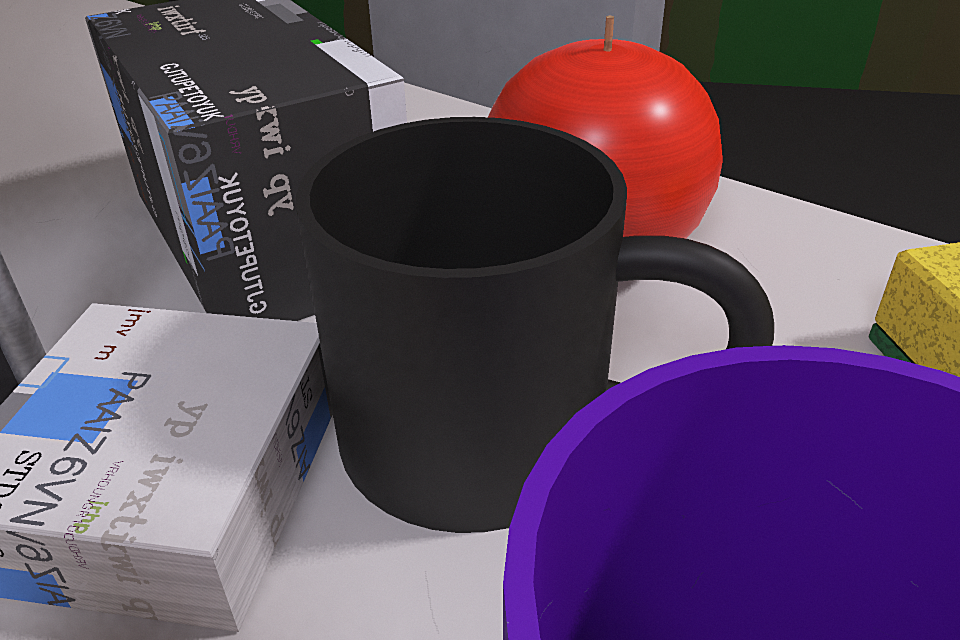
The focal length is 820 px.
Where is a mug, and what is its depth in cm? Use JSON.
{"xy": [484, 339], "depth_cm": 16.4}
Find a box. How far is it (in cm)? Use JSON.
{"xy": [158, 462], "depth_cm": 18.3}
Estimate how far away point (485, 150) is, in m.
0.215
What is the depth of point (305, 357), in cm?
21.2
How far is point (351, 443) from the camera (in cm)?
20.2
